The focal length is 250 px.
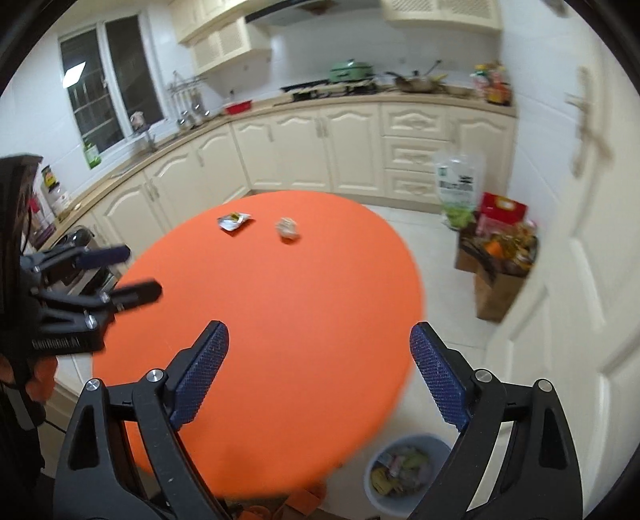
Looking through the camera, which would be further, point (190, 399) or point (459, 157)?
point (459, 157)

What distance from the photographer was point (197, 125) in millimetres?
1863

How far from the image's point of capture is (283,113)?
4.854 ft

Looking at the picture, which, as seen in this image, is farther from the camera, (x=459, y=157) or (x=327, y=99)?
(x=327, y=99)

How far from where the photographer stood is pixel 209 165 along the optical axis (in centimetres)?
163.1

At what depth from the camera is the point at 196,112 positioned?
6.079ft

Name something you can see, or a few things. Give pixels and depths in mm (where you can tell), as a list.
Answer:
- rice bag [459, 187]: 1195 mm
- white panelled door [580, 239]
- crumpled white wad [287, 228]: 381 mm
- round orange table [272, 320]: 278 mm
- flat silver wrapper [231, 224]: 446 mm
- blue bin [404, 472]

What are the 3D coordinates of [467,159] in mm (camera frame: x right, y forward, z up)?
(828, 1104, 545)

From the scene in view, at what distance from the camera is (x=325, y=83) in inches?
55.67

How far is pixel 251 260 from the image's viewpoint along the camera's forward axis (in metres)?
0.37

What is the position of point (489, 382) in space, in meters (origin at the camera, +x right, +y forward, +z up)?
(0.059, 0.062, -0.043)

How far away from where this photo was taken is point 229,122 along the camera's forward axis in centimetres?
169.0

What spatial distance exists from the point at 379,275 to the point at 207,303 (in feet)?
0.78

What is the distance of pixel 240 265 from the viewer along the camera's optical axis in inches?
14.41

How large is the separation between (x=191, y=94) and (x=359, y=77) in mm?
1619

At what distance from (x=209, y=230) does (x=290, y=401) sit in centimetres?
38.1

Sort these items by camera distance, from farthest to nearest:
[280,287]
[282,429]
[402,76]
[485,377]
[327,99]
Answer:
1. [327,99]
2. [402,76]
3. [280,287]
4. [282,429]
5. [485,377]

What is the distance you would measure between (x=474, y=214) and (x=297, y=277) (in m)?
1.32
